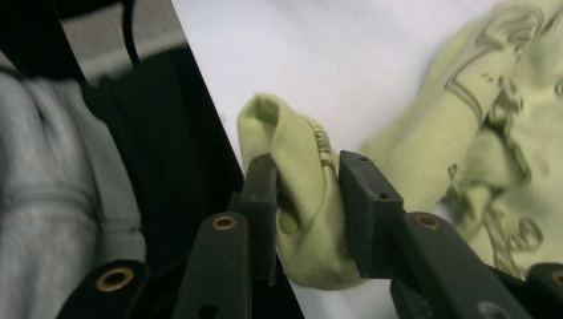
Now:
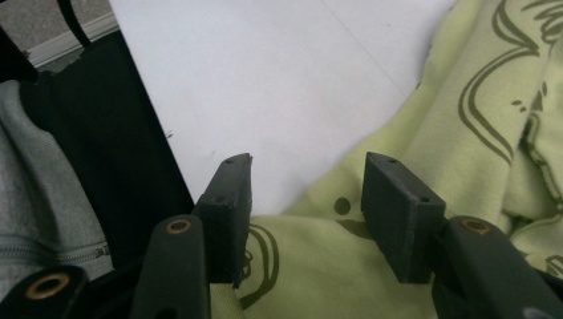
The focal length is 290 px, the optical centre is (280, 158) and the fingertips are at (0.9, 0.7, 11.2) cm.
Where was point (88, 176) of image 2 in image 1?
[132, 162]
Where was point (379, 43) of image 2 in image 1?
[391, 63]
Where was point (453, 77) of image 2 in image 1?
[443, 77]
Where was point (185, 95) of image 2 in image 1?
[237, 91]
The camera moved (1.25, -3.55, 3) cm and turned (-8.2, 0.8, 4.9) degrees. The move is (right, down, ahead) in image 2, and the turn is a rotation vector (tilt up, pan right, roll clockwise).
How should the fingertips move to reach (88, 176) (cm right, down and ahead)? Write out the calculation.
Same point in image 1: (132, 162)
Lens distortion: small
With the camera's turn undone = (132, 162) rotated by (8.2, -0.8, -4.9) degrees = (125, 133)
Disparity in y = 133 − 176 = -43 px
Pixels from centre = 133 − 158 = -25 px
Depth = (focal length × move down − pixels from centre × move ahead) / disparity = (290 × (-3.55) − (-25) × 3) / (-43) = (-1029.5 − (-75)) / (-43) = -954.5 / (-43) = 22.2 cm
Right of the camera ≈ -14.9 cm
Down from the camera ≈ 1.3 cm
From the fingertips = (right, down, depth) − fingertips = (-14.9, 1.3, 22.2) − (0.9, 0.7, 11.2) = (-15.8, 0.6, 11.0) cm
Between the fingers? no
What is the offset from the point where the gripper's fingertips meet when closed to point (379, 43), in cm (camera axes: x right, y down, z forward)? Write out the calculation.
Same point in image 1: (391, 63)
Lens distortion: small
With the camera's turn undone = (391, 63) rotated by (8.2, -0.8, -4.9) degrees = (382, 5)
Disparity in y = 5 − 43 = -38 px
Pixels from centre = 5 − 158 = -153 px
Depth = (focal length × move down − pixels from centre × move ahead) / disparity = (290 × (-3.55) − (-153) × 3) / (-38) = (-1029.5 − (-459)) / (-38) = -570.5 / (-38) = 15.0 cm
Right of the camera = (x − centre x) × depth / focal length = (379 − 280) × 15.0 / 290 = 5.1 cm
Down from the camera = (y − centre y) × depth / focal length = (43 − 158) × 15.0 / 290 = -5.9 cm
From the fingertips = (right, down, depth) − fingertips = (5.1, -5.9, 15.0) − (0.9, 0.7, 11.2) = (4.2, -6.6, 3.8) cm
Between the fingers? no
